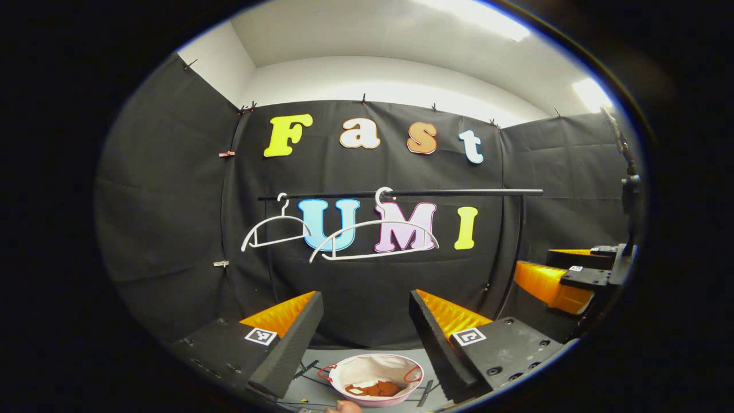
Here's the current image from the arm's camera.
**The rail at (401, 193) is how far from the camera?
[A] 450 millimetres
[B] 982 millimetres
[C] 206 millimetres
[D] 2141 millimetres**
A

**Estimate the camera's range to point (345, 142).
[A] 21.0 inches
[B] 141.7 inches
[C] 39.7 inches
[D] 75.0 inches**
C

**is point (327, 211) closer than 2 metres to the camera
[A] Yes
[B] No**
A

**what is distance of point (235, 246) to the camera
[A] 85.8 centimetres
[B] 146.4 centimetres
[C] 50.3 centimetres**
A

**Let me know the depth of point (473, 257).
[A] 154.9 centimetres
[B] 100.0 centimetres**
B

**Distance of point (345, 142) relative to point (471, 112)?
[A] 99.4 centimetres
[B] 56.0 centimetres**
A

